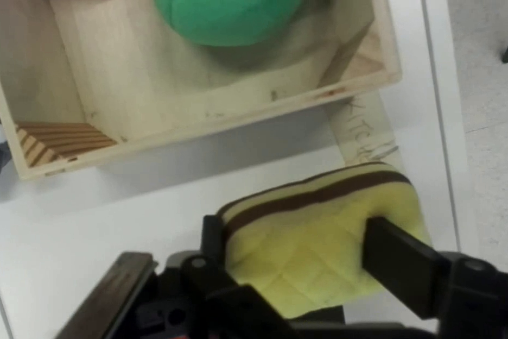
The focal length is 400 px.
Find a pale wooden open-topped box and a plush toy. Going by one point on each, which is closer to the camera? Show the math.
Pale wooden open-topped box: at (109, 90), depth: about 19.6 cm
Plush toy: at (213, 22), depth: about 14.0 cm
Depths: 14.0 < 19.6
Closer: plush toy
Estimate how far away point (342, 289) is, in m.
0.16
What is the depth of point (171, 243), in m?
0.21
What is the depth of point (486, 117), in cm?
90.6
